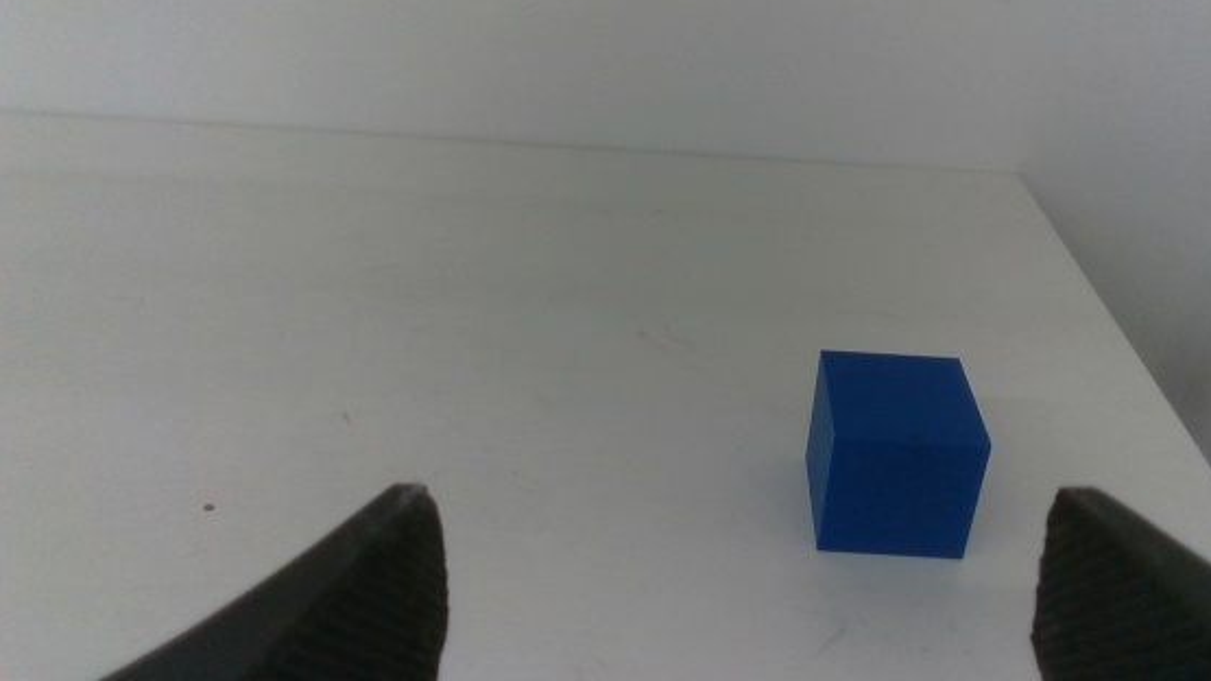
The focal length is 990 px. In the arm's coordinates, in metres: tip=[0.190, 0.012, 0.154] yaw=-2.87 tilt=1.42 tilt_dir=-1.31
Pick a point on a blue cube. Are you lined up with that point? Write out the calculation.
Blue cube: pixel (893, 450)
Going straight down, the gripper lands: below the picture
Gap right in the picture: about 0.065 m
Gap up in the picture: about 0.163 m
Picture right, in the arm's axes = (cos(yaw), sin(yaw)) = (cos(-2.87), sin(-2.87)) = (-0.963, -0.268)
Picture up, in the arm's axes = (-sin(yaw), cos(yaw)) = (0.268, -0.963)
Move = gap right * picture right + gap up * picture up = 0.065 * (-0.963, -0.268) + 0.163 * (0.268, -0.963) = (-0.019, -0.174) m
Goal = tip + move = (0.190, 0.012) + (-0.019, -0.174) = (0.171, -0.162) m
Distance to move = sqrt((-0.019)^2 + (-0.174)^2) = 0.175 m
Lined up (within 0.02 m)? 0.175 >= 0.02, so no
